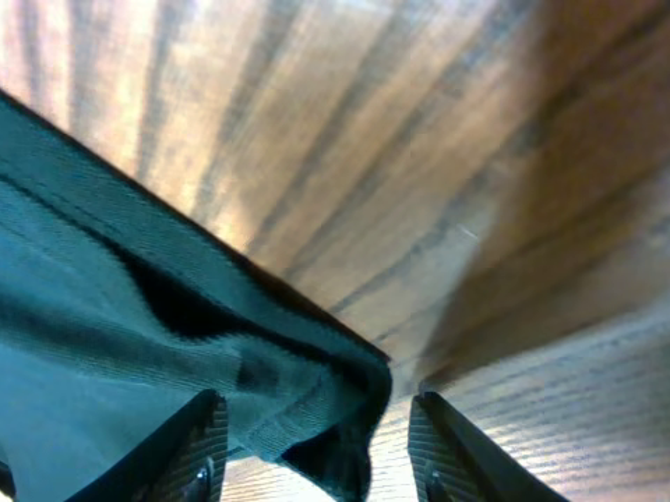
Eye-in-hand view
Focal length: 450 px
Please say distance from gripper finger tip until the dark fabric at (71, 311). Tell me briefly.
Answer:
6.8 cm away.
